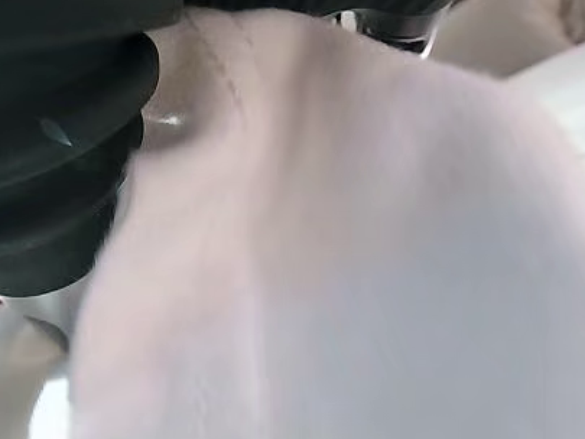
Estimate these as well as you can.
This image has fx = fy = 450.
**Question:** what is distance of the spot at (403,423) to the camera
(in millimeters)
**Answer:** About 65 mm

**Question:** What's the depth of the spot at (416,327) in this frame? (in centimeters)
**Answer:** About 6.9 cm

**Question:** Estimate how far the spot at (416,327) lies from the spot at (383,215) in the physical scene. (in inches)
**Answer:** About 0.7 in

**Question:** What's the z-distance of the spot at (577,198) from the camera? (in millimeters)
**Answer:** About 72 mm

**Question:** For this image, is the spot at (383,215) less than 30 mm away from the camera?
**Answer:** No

